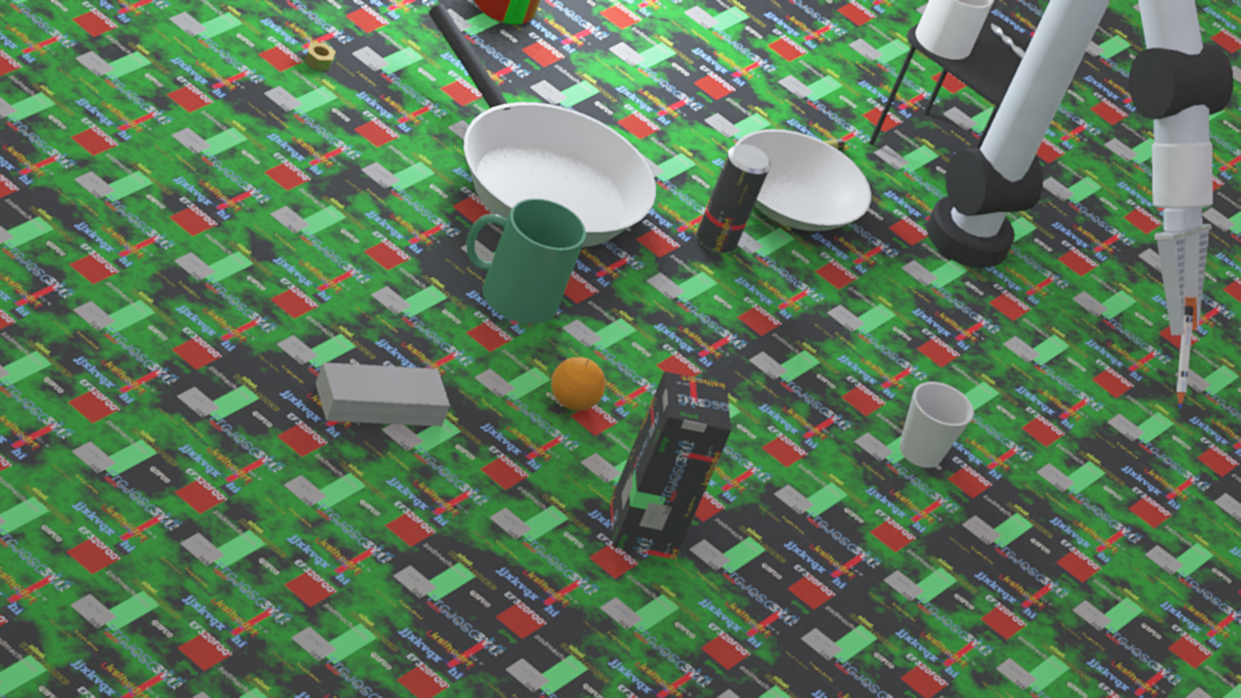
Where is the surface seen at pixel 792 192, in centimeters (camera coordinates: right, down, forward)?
(21.4, -19.5, 489.9)

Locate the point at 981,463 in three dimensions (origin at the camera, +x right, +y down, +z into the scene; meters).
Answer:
(0.423, 0.135, 4.609)

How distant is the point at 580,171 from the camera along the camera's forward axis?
4.80 meters

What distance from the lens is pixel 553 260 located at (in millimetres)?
4487

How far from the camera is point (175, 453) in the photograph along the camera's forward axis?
419.6cm

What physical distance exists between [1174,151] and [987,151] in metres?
0.35

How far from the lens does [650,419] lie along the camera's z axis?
425.1 centimetres

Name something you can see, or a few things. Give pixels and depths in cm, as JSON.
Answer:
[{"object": "cup", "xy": [934, 423], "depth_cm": 451.7}, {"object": "bowl", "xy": [808, 181], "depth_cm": 492.3}]

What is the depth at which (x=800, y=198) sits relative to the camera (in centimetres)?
489.5

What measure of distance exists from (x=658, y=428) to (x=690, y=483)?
3.05 inches

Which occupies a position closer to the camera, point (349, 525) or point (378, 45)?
point (349, 525)

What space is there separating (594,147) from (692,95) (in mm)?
236

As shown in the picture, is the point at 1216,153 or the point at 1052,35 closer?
the point at 1052,35

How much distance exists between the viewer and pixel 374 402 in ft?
14.14

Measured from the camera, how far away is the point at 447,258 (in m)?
4.59

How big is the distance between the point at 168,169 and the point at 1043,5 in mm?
1432

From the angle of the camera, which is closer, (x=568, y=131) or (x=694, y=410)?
(x=694, y=410)

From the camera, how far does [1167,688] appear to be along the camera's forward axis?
440.4 cm
